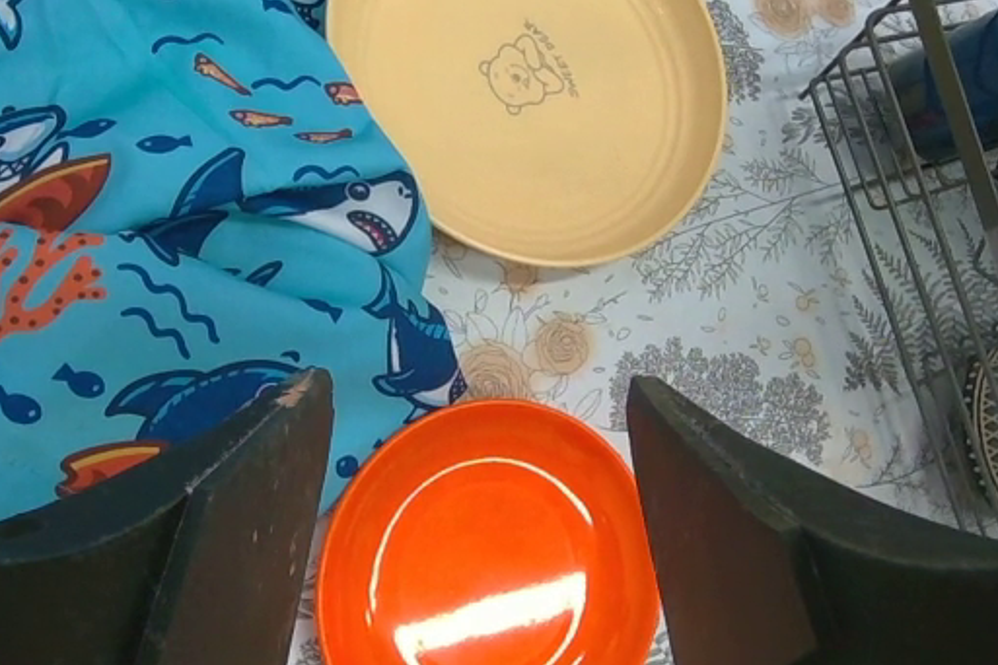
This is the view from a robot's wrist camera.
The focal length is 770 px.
Q: Does the blue patterned cloth at [152, 212] have to be shifted right or left in the frame to come in line with the gripper?
A. right
B. left
A: A.
Q: Horizontally in the photo, is the path from the blue patterned cloth at [152, 212] to the yellow-orange plate at [520, 30] to the right or to the left?
A. right
B. left
A: A.
Q: Moving the red-orange plate at [489, 607] horizontally to reach the blue patterned cloth at [152, 212]: right or left?
A. right
B. left
A: B.
Q: Against the blue patterned cloth at [152, 212] as a reference, what is the depth of the yellow-orange plate at [520, 30] relative to the camera? Select farther or closer.
A. closer
B. farther
A: B.
Q: In the image, going from the yellow-orange plate at [520, 30] to the blue patterned cloth at [152, 212], is the direction up or down?
A. down
B. up
A: A.
Q: What vertical direction in the picture is the yellow-orange plate at [520, 30] from the red-orange plate at [489, 607], up or down?
A. up
B. down
A: A.
Q: Does a 4 centimeters forward stroke of the gripper leave the fingertips short of the red-orange plate at [489, 607]?
A. Yes
B. No
A: B.
